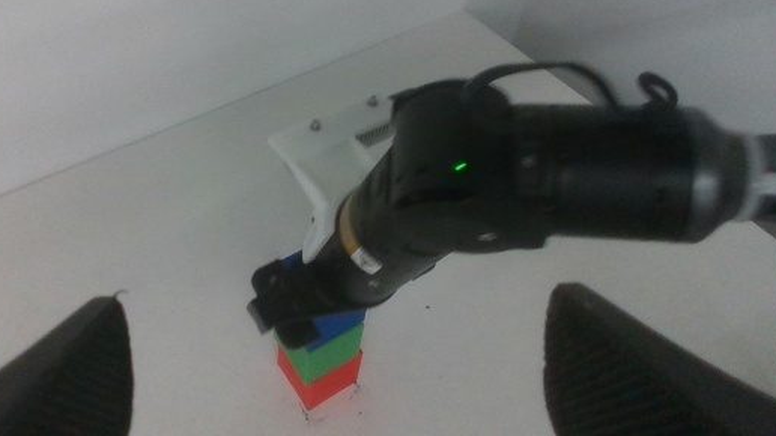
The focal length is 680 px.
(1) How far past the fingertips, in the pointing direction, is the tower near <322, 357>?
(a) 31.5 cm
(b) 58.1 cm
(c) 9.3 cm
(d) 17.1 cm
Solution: (a) 31.5 cm
